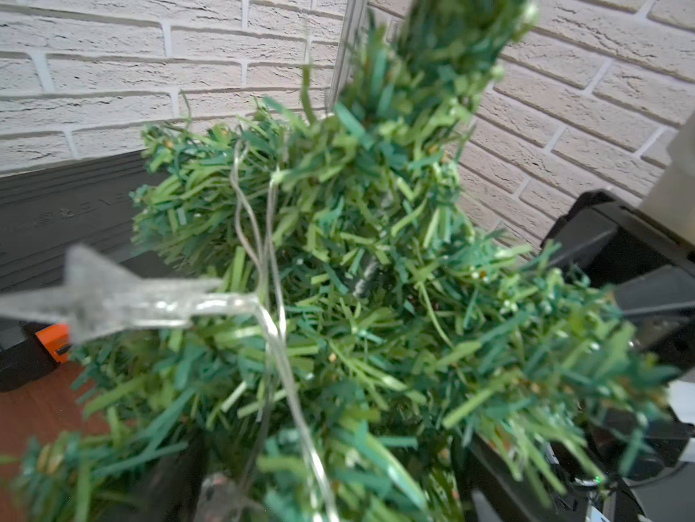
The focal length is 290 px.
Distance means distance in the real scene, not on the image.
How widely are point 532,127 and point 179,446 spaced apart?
0.678 metres

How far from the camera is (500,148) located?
0.607 meters

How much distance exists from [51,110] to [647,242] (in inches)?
26.50

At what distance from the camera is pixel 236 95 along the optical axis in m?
0.606

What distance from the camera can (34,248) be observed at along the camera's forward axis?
324 mm

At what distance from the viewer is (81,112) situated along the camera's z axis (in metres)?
0.437

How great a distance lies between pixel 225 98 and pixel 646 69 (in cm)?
69.7

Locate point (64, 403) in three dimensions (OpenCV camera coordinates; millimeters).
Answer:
(-303, 142, 292)

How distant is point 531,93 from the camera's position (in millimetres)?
547

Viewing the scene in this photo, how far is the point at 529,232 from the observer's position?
2.063ft

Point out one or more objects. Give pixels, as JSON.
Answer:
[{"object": "clear star", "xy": [102, 298]}]

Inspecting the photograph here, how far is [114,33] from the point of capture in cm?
41.9

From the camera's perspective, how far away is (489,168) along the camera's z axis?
24.89 inches

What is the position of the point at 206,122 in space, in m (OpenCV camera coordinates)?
(-0.289, -0.265, 0.590)

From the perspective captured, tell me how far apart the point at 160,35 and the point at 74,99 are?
16.1cm

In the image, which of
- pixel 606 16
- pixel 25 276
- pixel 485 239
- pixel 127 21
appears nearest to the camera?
pixel 485 239

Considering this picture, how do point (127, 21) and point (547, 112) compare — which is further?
point (547, 112)

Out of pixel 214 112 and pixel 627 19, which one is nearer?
pixel 627 19
